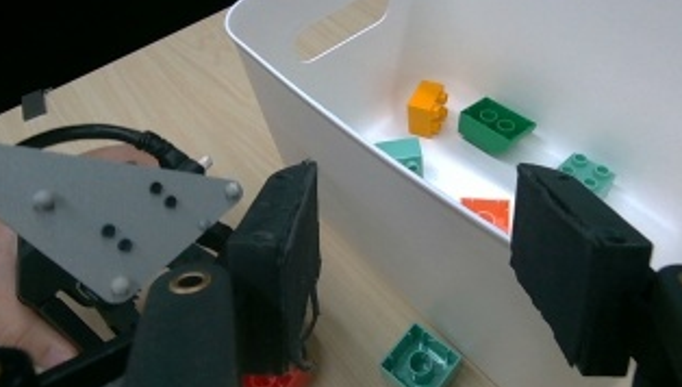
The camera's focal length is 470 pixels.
Camera-wise, pixel <194, 133> or pixel <596, 164>, which is closer? Answer in a sentence.
=> That's pixel <596, 164>.
How much distance separates the camera from pixel <9, 83>? Tell me briefly.
=> Roughly 78.9 centimeters from the viewpoint.
So how far away from us is pixel <329, 42> in this picture? Tell me briefly.
=> About 48.8 centimeters.
Find the distance between pixel <105, 248> and the camera. Tell me briefly.
=> Somewhere near 16.5 centimeters.
Report the depth value at pixel <420, 16>. Tell me briefly.
=> Close to 35.1 centimeters.
Tell me how far into the scene pixel <637, 35> sits, measured from the camera. Answer in a sentence.
=> I'd estimate 24.8 centimeters.
How far apart, point to point, are pixel <9, 83> and pixel <105, 248>? Tell me briefly.
=> roughly 79.7 centimeters
